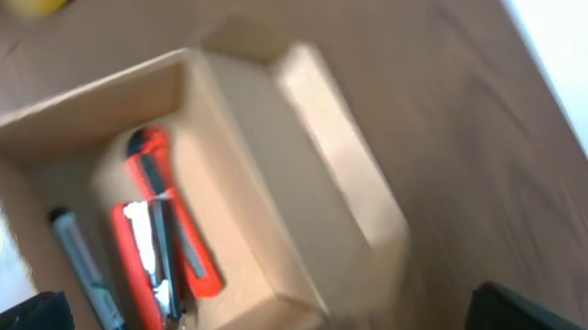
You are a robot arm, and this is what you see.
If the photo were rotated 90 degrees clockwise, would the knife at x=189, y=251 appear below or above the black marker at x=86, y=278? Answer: Below
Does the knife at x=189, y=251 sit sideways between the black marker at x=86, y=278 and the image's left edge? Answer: No
